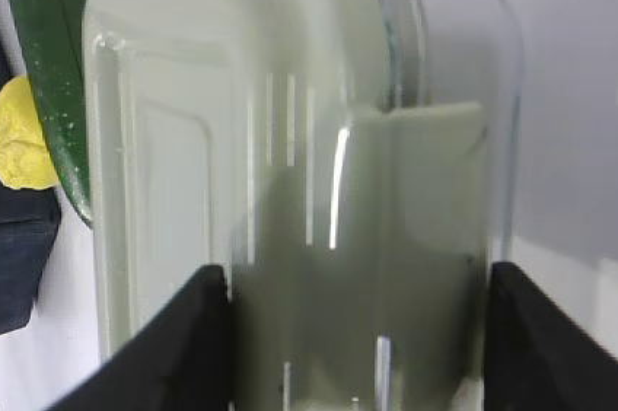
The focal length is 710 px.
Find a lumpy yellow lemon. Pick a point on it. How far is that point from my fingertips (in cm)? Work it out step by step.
Where the fingertips would meet: at (354, 312), depth ≈ 12.1 cm
Lumpy yellow lemon: at (16, 152), depth ≈ 31.5 cm
Ahead = object depth - fingertip depth = 31.5 - 12.1 = 19.4 cm
Right of the fingertips ≈ -15.0 cm
Down from the fingertips ≈ -3.0 cm
Distance = √(ahead² + right² + down²) = √(19.4² + (-15.0)² + (-3.0)²) = 24.7 cm
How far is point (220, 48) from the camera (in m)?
0.106
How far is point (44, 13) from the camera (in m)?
0.274
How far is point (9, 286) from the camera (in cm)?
41.6
